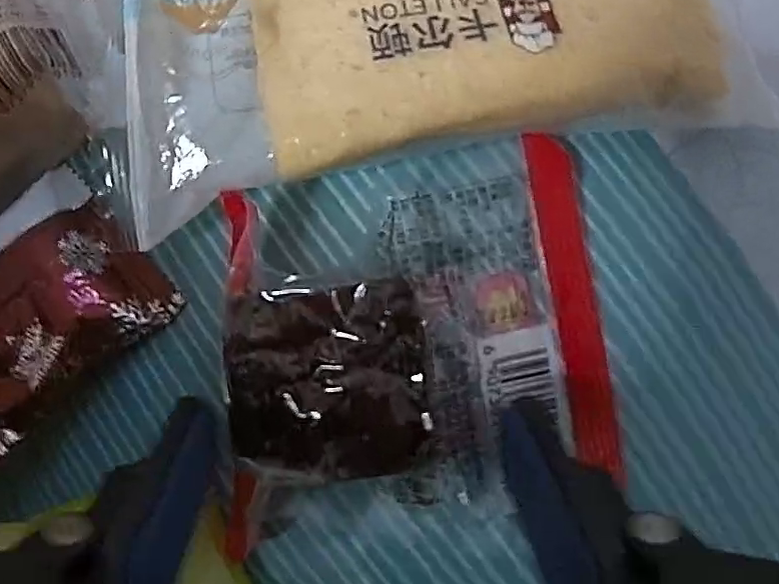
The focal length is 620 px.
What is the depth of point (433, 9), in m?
0.118
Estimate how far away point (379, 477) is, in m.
0.133
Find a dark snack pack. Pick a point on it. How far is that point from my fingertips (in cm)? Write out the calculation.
Where the fingertips would meet: at (363, 417), depth ≈ 12.9 cm
Dark snack pack: at (356, 372), depth ≈ 12.8 cm
Forward = object depth - fingertip depth = 12.8 - 12.9 = -0.1 cm
Right of the fingertips ≈ -0.1 cm
Down from the fingertips ≈ -1.0 cm
Total distance = sqrt(forward^2 + right^2 + down^2) = sqrt((-0.1)^2 + (-0.1)^2 + (-1.0)^2) = 1.0 cm
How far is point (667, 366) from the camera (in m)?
0.128
